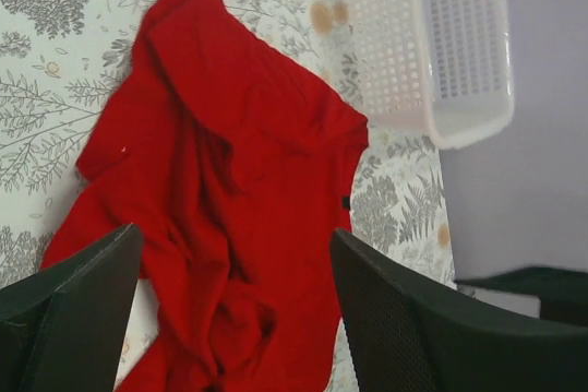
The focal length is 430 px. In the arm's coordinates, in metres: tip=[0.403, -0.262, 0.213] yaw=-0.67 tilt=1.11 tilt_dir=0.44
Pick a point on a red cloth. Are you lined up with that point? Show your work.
Red cloth: at (224, 150)
Going straight down, the gripper lands at: (43, 221)
Error right in the image ≈ 0.128 m
Error up in the image ≈ 0.057 m
Image right, in the arm's axes = (cos(yaw), sin(yaw)) = (cos(-0.67), sin(-0.67)) = (0.784, -0.621)
Image up, in the arm's axes = (-sin(yaw), cos(yaw)) = (0.621, 0.784)
Move = error right × image right + error up × image up = 0.128 × (0.784, -0.621) + 0.057 × (0.621, 0.784) = (0.136, -0.035) m
Target = tip + move = (0.403, -0.262) + (0.136, -0.035) = (0.539, -0.297) m
Distance to move = √(0.136² + (-0.035)²) = 0.140 m
Lined up (within 0.02 m)? 0.140 ≥ 0.02, so no
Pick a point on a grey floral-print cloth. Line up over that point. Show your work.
Grey floral-print cloth: at (20, 11)
Going straight down, the gripper lands at: (43, 221)
Error right in the image ≈ -0.022 m
Error up in the image ≈ 0.142 m
Image right, in the arm's axes = (cos(yaw), sin(yaw)) = (cos(-0.67), sin(-0.67)) = (0.784, -0.621)
Image up, in the arm's axes = (-sin(yaw), cos(yaw)) = (0.621, 0.784)
Move = error right × image right + error up × image up = -0.022 × (0.784, -0.621) + 0.142 × (0.621, 0.784) = (0.071, 0.125) m
Target = tip + move = (0.403, -0.262) + (0.071, 0.125) = (0.474, -0.137) m
Distance to move = √(0.071² + 0.125²) = 0.144 m
Lined up before moving (within 0.02 m)? 0.144 ≥ 0.02, so no
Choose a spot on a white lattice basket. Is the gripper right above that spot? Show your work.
White lattice basket: at (422, 70)
Going straight down, the gripper lands at: (43, 221)
Error right in the image ≈ 0.333 m
Error up in the image ≈ 0.153 m
Image right, in the arm's axes = (cos(yaw), sin(yaw)) = (cos(-0.67), sin(-0.67)) = (0.784, -0.621)
Image up, in the arm's axes = (-sin(yaw), cos(yaw)) = (0.621, 0.784)
Move = error right × image right + error up × image up = 0.333 × (0.784, -0.621) + 0.153 × (0.621, 0.784) = (0.356, -0.087) m
Target = tip + move = (0.403, -0.262) + (0.356, -0.087) = (0.759, -0.349) m
Distance to move = √(0.356² + (-0.087)²) = 0.366 m
Lined up (within 0.02 m)? 0.366 ≥ 0.02, so no
